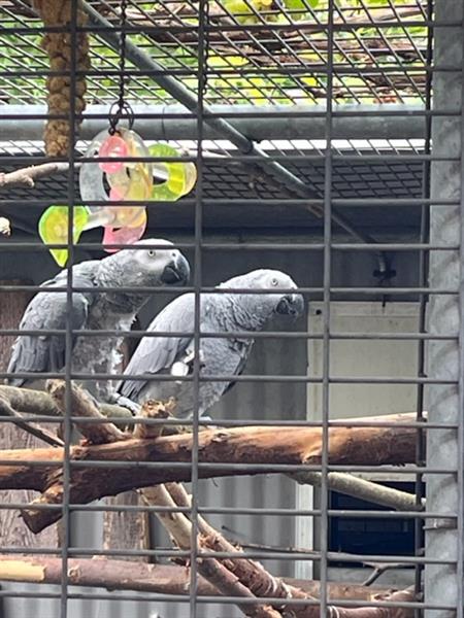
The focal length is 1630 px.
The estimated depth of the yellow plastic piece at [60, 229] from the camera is 2.1 m.
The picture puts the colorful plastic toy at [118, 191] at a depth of 2.0 m.
